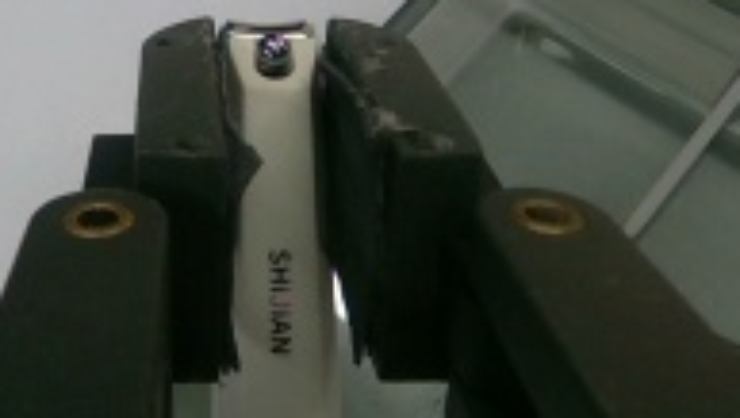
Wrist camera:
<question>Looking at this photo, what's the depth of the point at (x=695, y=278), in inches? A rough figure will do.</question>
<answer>7</answer>
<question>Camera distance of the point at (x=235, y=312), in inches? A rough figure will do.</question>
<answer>4</answer>
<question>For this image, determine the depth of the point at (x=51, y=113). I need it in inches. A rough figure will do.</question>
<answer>7</answer>
